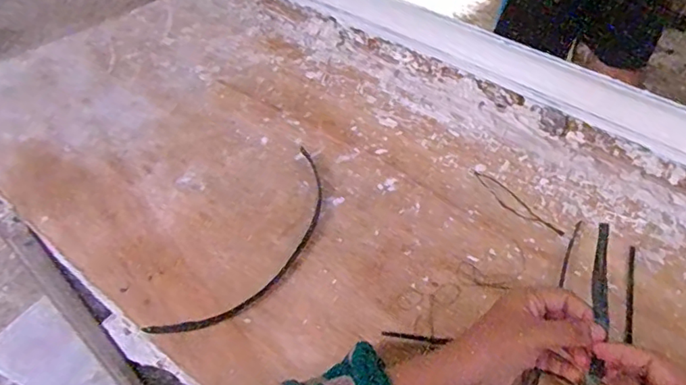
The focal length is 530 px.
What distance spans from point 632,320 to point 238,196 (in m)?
0.434

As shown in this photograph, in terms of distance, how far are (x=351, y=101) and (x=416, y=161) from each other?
14.7 centimetres

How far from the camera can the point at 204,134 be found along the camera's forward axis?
2.306ft

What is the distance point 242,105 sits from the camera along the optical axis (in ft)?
2.429

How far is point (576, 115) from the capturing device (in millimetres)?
602

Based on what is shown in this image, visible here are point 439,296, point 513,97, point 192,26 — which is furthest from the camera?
point 192,26

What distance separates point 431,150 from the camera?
65.4 centimetres

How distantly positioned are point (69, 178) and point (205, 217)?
17.5 centimetres

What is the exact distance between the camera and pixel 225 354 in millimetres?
500

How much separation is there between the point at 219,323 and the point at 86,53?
544mm

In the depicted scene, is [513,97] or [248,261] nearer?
[248,261]

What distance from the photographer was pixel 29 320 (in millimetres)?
1485

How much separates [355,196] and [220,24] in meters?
0.451

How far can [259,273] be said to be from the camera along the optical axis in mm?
550

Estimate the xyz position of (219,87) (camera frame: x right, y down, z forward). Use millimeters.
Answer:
(-170, -149, 774)

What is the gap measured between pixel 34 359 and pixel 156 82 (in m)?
0.971

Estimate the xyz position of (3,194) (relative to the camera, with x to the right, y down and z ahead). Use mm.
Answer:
(-390, 0, 687)

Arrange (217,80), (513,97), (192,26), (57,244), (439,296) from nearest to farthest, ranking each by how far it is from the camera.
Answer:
(439,296) < (57,244) < (513,97) < (217,80) < (192,26)

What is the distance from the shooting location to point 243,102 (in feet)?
2.438

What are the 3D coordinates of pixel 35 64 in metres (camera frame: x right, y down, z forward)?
(-0.436, -0.187, 0.829)

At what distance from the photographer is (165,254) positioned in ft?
1.885

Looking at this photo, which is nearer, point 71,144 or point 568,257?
point 568,257

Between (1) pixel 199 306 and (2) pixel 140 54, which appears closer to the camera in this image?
(1) pixel 199 306
